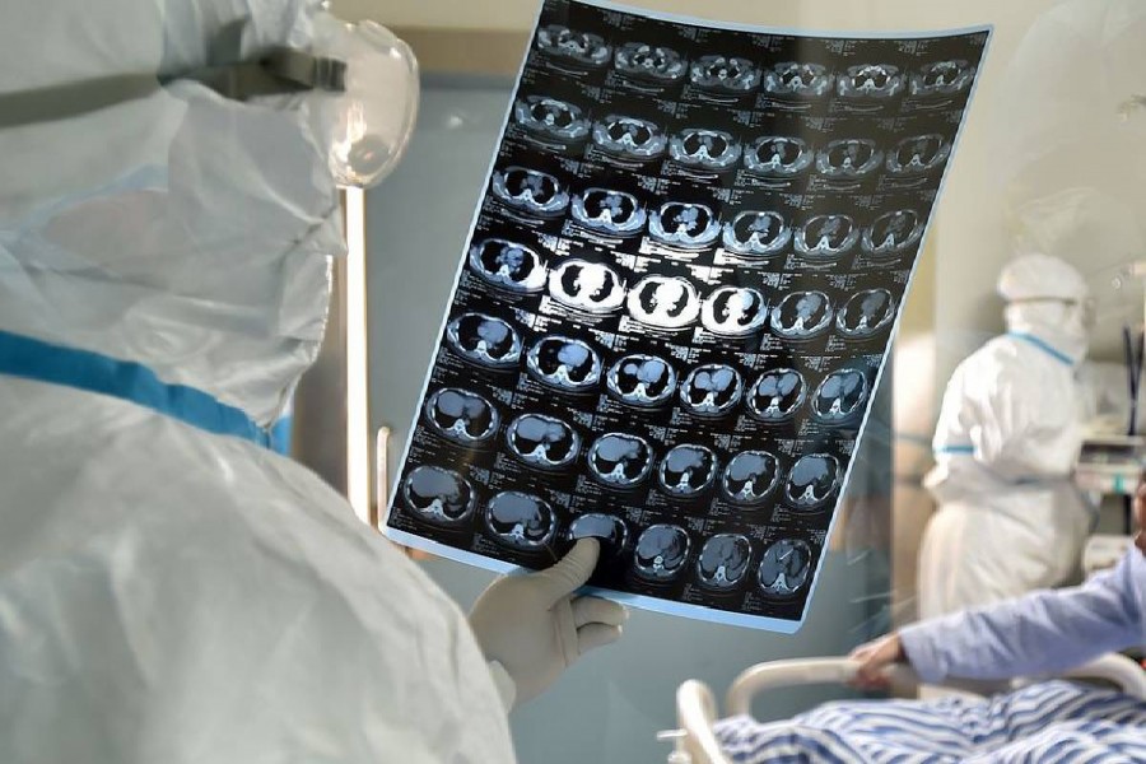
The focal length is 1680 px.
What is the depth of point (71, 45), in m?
1.640
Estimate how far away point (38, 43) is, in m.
1.628
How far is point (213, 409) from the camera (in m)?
1.781
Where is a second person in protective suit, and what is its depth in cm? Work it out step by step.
Pixel: (1010, 450)
Edge pixels: (977, 605), (1051, 259)
Apparent span = √((1051 − 977)² + (605 − 259)²) = 354 px
Actual span ≈ 98.0 cm
Distance = focal length × actual span / apparent span = 1680 × 98.0 / 354 = 465.1 cm
